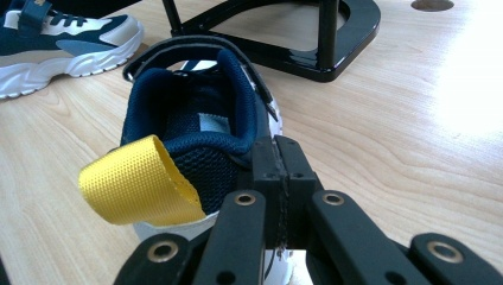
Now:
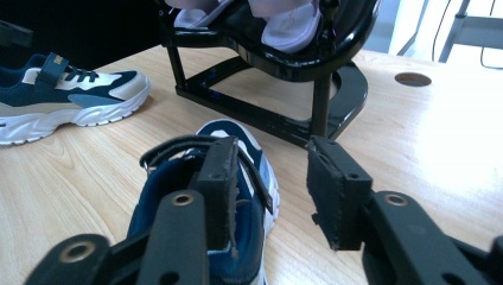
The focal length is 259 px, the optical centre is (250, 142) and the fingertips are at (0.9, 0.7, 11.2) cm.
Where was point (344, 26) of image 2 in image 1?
out of view
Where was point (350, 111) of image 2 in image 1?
[360, 39]
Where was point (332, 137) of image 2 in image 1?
[341, 65]
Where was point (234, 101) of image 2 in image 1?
[233, 39]
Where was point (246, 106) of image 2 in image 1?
[246, 43]
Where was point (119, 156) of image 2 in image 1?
[115, 101]
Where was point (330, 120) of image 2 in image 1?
[338, 49]
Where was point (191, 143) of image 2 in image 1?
[178, 46]
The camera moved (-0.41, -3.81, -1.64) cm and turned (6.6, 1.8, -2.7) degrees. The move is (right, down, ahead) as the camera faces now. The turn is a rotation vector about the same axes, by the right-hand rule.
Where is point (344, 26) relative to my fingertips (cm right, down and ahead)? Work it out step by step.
In image 1: out of view, so can't triangulate
Depth ~ 23.5 cm
Right of the camera = (x - centre x) * depth / focal length = (344 - 250) * 23.5 / 259 = 8.5 cm
Down from the camera = (y - centre y) * depth / focal length = (26 - 142) * 23.5 / 259 = -10.5 cm
From the fingertips = (right, down, depth) - fingertips = (8.5, -10.5, 23.5) - (0.9, 0.7, 11.2) = (7.6, -11.2, 12.3) cm
Is that point where the fingertips would close? no
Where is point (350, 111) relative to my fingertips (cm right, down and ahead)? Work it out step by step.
In image 1: (360, 39)
Lens distortion: small
With the camera's turn undone = (360, 39) rotated by (-6.6, -1.8, 2.7) degrees = (351, 78)
Parallax in y = 78 - 111 = -33 px
Pixels from centre = 78 - 142 = -64 px
Depth = (focal length * move down - pixels from centre * move ahead) / parallax = (259 * (-3.81) - (-64) * (-1.64)) / (-33) = (-986.79 - 104.96) / (-33) = -1091.75 / (-33) = 33.1 cm
Right of the camera = (x - centre x) * depth / focal length = (350 - 250) * 33.1 / 259 = 12.8 cm
Down from the camera = (y - centre y) * depth / focal length = (111 - 142) * 33.1 / 259 = -4.0 cm
From the fingertips = (right, down, depth) - fingertips = (12.8, -4.0, 33.1) - (0.9, 0.7, 11.2) = (11.9, -4.7, 21.9) cm
Is that point where the fingertips would close? no
